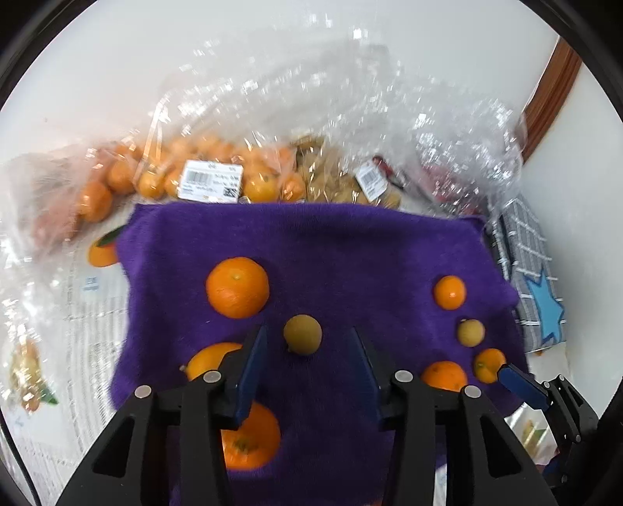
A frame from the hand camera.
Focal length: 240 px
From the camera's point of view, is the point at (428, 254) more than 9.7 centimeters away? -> Yes.
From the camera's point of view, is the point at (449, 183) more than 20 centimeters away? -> Yes.
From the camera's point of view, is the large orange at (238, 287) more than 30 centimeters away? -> No.
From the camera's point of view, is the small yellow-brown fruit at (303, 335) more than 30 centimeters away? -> No.
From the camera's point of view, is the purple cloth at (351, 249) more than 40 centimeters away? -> No.
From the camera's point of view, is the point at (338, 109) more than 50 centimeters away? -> No.
